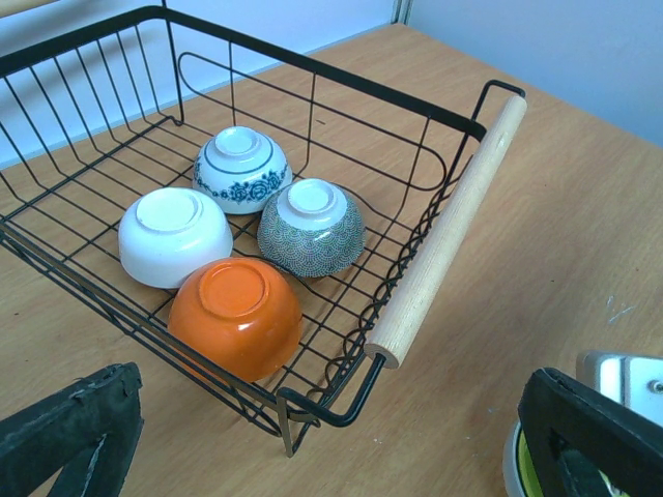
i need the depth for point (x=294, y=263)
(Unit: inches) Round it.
Maybe 16 inches.
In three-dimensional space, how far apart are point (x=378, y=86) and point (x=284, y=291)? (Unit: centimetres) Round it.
Estimated: 22 centimetres.
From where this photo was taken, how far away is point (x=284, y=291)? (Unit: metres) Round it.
It's 0.35 metres away.
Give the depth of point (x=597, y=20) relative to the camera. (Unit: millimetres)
Maybe 647 millimetres.
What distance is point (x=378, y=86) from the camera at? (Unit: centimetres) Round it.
40 centimetres from the camera.
